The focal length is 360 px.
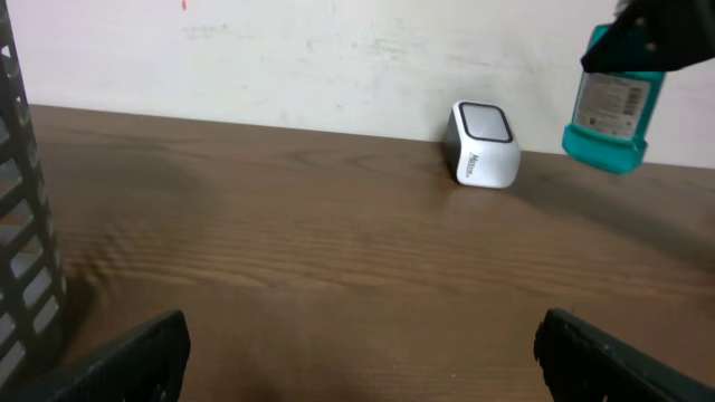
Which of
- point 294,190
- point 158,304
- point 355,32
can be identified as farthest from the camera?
point 355,32

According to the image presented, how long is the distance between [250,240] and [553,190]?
445 mm

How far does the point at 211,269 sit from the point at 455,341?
0.725 ft

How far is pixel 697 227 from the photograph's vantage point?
518 millimetres

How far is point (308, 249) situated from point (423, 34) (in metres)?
0.374

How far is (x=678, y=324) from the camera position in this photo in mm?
351

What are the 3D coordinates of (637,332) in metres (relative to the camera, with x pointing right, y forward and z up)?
(0.259, 0.335, -0.122)

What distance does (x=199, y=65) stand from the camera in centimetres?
53.9

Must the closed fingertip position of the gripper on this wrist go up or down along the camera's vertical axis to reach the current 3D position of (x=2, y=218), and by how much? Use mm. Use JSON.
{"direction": "up", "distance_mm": 26}

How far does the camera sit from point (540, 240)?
43.3 cm

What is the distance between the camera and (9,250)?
182 mm

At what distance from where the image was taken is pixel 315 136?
1.927 ft

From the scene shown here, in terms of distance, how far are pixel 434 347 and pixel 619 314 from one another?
0.203m

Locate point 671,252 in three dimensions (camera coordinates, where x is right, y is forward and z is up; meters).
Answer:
(0.394, 0.453, -0.065)

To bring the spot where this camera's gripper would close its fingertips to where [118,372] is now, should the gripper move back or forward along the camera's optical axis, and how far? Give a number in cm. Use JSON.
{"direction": "back", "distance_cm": 2.2}

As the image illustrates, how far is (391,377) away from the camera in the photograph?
0.870 ft

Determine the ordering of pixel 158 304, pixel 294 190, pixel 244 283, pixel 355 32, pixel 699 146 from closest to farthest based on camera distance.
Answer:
pixel 158 304, pixel 244 283, pixel 294 190, pixel 355 32, pixel 699 146

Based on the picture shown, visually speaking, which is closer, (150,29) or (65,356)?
(65,356)

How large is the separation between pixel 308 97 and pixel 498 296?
0.405m

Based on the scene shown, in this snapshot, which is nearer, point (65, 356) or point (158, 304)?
point (65, 356)

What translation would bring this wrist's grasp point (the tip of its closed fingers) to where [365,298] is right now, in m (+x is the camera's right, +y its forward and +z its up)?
(0.006, 0.228, -0.053)

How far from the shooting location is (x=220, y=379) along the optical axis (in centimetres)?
24.6

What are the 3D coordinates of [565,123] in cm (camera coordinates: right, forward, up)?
(36.1, 63.3, 13.8)

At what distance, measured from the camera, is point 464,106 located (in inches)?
21.28

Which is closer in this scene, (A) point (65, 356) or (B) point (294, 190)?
(A) point (65, 356)

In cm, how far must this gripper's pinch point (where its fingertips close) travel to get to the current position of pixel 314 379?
18.8

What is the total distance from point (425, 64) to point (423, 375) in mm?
454
